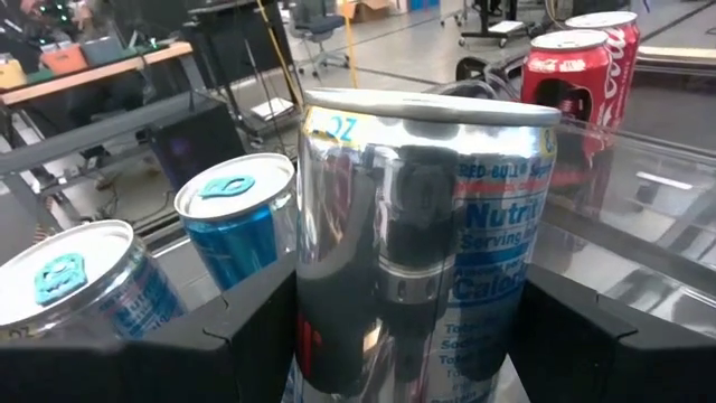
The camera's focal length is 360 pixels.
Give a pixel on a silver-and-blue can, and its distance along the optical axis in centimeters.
column 425, row 234, 6.7 cm
